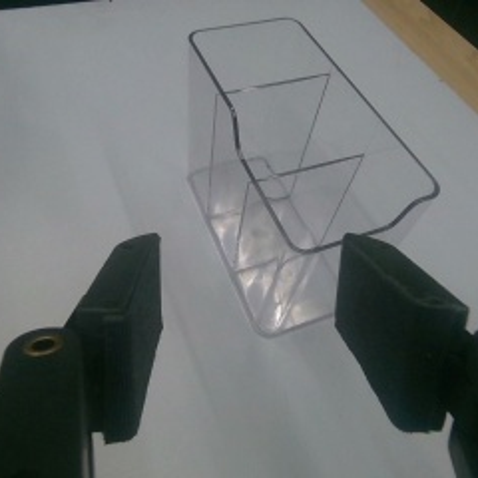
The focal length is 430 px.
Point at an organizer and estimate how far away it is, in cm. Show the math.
Pixel: (281, 130)
Opposite edges: (207, 221), (358, 91)
Span in pixels = sqrt((358 - 207)**2 + (221 - 91)**2) = 199 px
True span ~ 11.2 cm
Distance = focal length * true span / span in pixels = 430 * 11.2 / 199 = 24.2 cm
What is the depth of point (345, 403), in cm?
21.8
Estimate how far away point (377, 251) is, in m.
0.085
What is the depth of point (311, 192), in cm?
21.6
